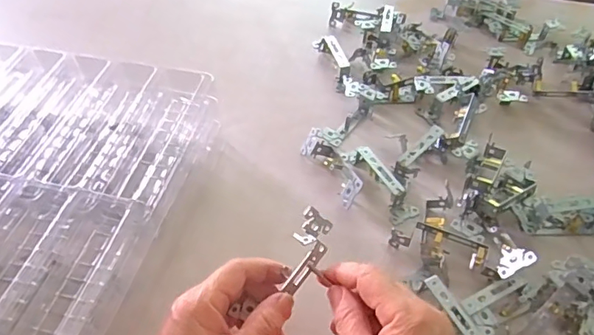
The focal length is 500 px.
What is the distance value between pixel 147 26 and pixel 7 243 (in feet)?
1.294

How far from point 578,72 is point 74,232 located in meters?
0.620

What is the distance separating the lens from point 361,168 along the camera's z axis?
21.40 inches

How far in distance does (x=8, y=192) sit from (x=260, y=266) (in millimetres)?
241

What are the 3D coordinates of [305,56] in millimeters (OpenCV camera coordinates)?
(12, -151, 674)

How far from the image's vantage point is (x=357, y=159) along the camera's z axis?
54.6 cm

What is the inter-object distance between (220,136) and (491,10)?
0.451m

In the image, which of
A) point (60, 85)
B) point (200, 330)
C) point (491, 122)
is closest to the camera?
point (200, 330)

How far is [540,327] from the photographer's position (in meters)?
0.418

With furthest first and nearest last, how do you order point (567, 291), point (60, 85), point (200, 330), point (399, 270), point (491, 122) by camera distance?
point (491, 122) → point (60, 85) → point (399, 270) → point (567, 291) → point (200, 330)

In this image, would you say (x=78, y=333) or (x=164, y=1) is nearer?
(x=78, y=333)

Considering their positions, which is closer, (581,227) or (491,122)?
(581,227)

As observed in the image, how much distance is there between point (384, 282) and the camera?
1.126 ft

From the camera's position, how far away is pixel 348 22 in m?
0.718

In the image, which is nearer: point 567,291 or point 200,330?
point 200,330

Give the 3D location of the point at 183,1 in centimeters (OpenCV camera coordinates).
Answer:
(-17.3, -25.4, 75.7)

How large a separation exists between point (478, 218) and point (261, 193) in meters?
0.218

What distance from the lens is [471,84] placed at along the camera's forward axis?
0.609 m

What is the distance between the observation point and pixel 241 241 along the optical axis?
0.491m

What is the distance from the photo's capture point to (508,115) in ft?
1.991

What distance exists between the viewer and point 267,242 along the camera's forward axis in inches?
19.47

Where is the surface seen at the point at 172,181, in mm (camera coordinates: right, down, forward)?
(-113, 12, 452)

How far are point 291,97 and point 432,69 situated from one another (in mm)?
185
